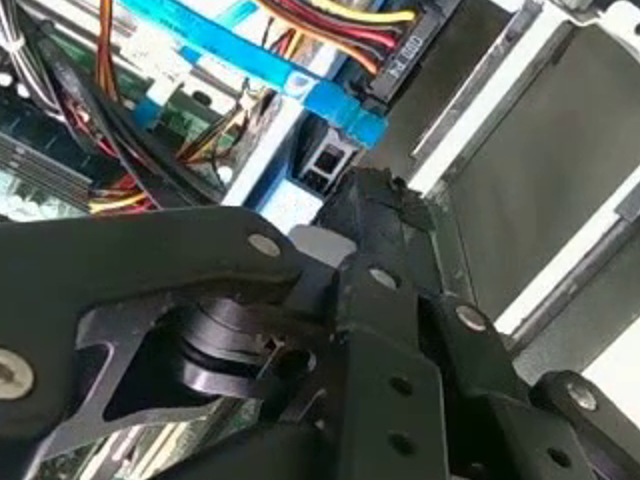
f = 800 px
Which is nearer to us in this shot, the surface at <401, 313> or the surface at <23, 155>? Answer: The surface at <401, 313>
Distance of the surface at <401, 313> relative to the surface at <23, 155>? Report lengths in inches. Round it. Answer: Approximately 10 inches
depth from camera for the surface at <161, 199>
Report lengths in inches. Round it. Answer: Approximately 11 inches
